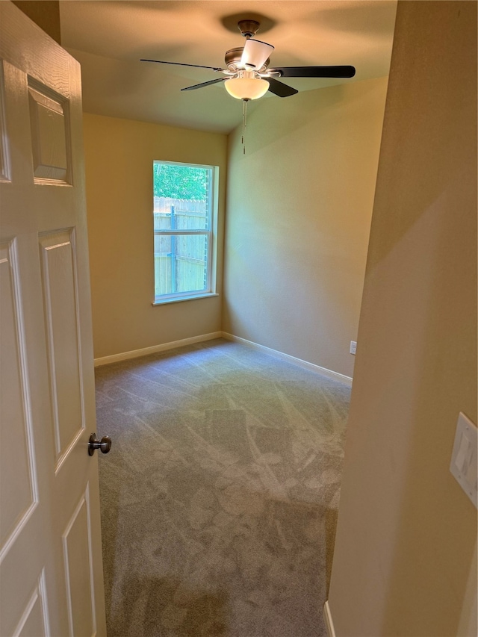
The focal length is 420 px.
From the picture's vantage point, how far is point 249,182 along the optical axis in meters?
4.69

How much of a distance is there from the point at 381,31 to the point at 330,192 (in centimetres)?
156

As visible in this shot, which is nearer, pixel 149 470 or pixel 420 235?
pixel 420 235

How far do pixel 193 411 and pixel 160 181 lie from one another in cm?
251

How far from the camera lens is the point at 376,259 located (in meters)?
1.26

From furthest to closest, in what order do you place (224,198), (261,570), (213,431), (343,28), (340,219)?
1. (224,198)
2. (340,219)
3. (213,431)
4. (343,28)
5. (261,570)

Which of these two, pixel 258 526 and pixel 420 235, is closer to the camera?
pixel 420 235

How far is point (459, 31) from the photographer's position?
84cm

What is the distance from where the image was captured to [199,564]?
1.99 m

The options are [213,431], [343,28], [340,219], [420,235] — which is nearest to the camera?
[420,235]

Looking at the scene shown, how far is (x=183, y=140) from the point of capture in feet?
14.7

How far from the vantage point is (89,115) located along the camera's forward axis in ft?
12.3

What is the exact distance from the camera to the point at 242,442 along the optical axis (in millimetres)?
3066

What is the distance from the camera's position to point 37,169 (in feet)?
2.93

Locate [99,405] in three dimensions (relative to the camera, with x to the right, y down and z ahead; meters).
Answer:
(-1.17, 0.73, 3.50)

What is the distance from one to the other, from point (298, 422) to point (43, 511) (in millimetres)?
2640

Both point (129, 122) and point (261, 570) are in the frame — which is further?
point (129, 122)

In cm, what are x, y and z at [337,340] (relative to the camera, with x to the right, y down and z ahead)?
(99, 22, 420)

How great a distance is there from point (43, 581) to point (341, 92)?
13.2 ft

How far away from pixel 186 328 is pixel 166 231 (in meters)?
1.18

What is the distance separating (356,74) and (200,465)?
3261 millimetres

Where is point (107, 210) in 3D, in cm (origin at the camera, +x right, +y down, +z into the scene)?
(-128, -106, 408)

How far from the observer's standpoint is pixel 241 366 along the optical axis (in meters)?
4.50
